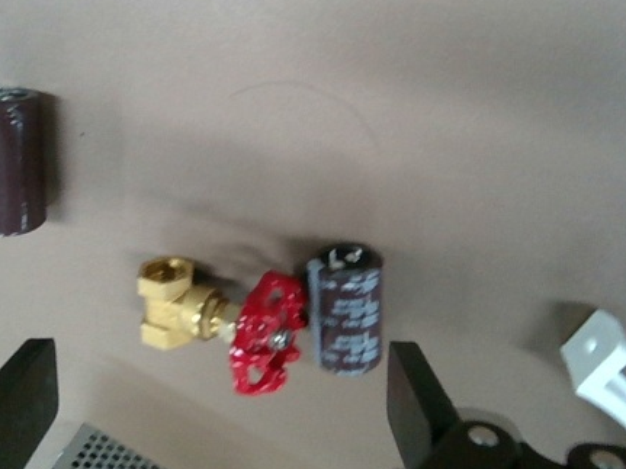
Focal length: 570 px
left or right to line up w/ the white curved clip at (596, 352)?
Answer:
To grasp the white curved clip at (596, 352), the jaws have to slide right.
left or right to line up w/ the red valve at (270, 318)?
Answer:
To grasp the red valve at (270, 318), the jaws have to slide right.
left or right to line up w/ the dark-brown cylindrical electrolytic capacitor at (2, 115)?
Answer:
To grasp the dark-brown cylindrical electrolytic capacitor at (2, 115), the jaws have to slide left.
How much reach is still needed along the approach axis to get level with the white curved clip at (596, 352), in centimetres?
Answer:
Depth-wise, along the approach, the white curved clip at (596, 352) lies in front of the fingers by 4.5 centimetres.
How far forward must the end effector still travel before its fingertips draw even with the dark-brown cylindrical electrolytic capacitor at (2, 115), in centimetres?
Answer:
Ignoring sideways offset, the dark-brown cylindrical electrolytic capacitor at (2, 115) is ahead of the fingertips along the gripper's axis by 7.8 centimetres.
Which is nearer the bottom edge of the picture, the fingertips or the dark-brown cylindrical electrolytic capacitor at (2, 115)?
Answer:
The fingertips are nearer the bottom of the picture than the dark-brown cylindrical electrolytic capacitor at (2, 115).
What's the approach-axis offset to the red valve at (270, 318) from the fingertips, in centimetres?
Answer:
Ignoring sideways offset, the red valve at (270, 318) is ahead of the fingertips along the gripper's axis by 5.2 centimetres.
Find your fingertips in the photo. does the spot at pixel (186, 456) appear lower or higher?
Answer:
The spot at pixel (186, 456) is lower in the photo.
